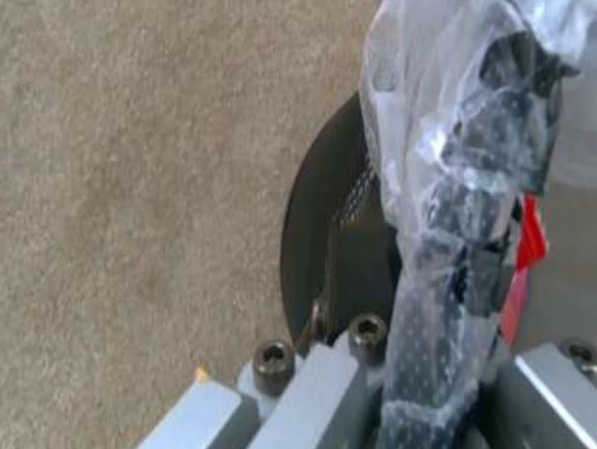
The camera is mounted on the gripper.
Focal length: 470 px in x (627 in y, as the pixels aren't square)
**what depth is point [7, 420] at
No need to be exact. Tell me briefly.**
Depth: 356 mm.

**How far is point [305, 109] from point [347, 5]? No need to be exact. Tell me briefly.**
About 84 mm apart.

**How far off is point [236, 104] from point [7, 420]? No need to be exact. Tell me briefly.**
I'd say 240 mm.

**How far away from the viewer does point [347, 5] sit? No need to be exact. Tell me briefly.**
About 415 mm.

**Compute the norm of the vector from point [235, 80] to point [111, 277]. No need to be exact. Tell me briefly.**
That's roughly 152 mm.

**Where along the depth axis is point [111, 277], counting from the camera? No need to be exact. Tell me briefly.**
It's roughly 373 mm from the lens.

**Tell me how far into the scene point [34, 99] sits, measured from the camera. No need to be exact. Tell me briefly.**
I'd say 391 mm.

